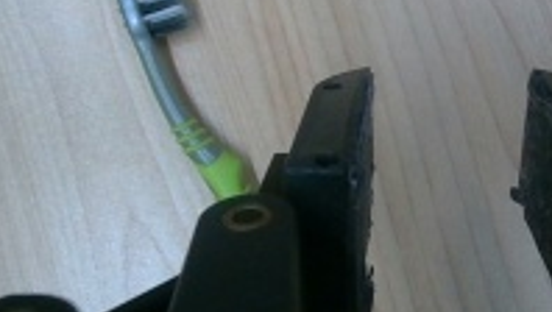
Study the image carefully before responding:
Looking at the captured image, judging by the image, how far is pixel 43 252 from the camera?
0.187m

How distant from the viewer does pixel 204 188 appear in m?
0.185

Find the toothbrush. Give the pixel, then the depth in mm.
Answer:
(165, 76), 181 mm

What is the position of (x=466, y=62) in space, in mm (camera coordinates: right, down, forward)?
(59, -29, 182)

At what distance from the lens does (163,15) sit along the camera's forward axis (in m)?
0.177

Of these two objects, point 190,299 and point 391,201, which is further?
point 391,201

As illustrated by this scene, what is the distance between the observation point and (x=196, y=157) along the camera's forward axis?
0.578 feet

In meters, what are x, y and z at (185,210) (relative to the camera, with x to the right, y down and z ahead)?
(-0.025, 0.015, 0.186)

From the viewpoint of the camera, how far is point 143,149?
18.7cm

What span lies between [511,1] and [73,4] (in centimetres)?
13.4

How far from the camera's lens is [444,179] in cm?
18.1

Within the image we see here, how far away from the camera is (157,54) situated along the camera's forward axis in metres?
0.181

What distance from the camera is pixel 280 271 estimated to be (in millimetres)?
65

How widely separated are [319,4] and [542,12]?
0.072 m

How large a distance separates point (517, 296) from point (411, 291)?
3.3cm

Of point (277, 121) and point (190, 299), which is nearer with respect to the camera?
point (190, 299)
